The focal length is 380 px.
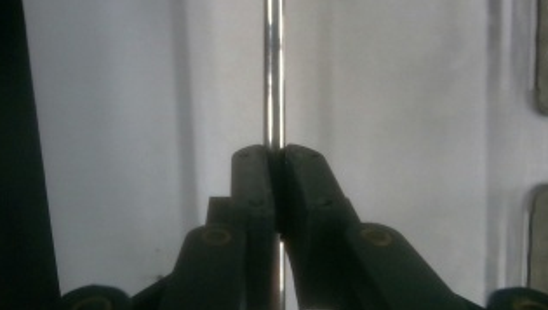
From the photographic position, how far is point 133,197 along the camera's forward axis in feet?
0.547

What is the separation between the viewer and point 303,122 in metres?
0.180

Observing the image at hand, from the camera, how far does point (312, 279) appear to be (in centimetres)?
7.2

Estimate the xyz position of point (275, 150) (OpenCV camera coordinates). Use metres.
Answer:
(0.000, -0.001, 0.091)

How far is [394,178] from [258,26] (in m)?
0.099

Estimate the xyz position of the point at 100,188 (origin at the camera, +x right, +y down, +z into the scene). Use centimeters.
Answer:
(-7.8, 1.5, 16.3)

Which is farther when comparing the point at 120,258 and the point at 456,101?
the point at 456,101

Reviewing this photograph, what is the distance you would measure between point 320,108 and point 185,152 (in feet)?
0.218

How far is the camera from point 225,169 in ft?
0.572

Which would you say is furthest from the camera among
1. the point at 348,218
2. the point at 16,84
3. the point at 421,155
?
the point at 421,155

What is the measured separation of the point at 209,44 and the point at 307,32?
4.5 cm

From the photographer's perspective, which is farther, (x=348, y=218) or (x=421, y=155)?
(x=421, y=155)

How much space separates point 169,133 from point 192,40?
0.138 ft

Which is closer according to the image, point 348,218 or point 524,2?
point 348,218

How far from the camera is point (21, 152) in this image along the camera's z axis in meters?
0.167

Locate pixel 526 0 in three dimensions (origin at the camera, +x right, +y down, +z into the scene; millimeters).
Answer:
(124, -76, 196)

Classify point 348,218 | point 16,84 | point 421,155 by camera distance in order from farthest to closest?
1. point 421,155
2. point 16,84
3. point 348,218

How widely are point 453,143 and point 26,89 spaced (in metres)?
0.202

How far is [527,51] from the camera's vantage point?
0.200 m

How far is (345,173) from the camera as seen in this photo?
18.8 cm

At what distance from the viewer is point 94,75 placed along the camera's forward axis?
0.514 ft

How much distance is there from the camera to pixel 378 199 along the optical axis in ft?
0.634

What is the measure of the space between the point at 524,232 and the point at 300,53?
155 mm
